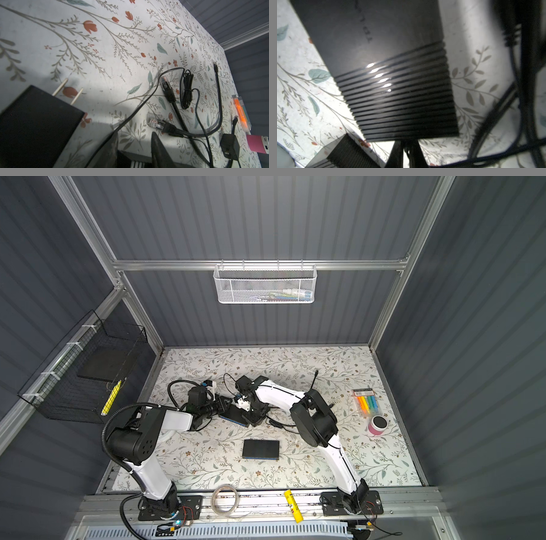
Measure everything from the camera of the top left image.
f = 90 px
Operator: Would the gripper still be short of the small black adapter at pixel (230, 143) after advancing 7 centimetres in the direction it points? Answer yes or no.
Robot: yes
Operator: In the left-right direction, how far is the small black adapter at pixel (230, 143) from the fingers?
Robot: 239 millimetres to the right
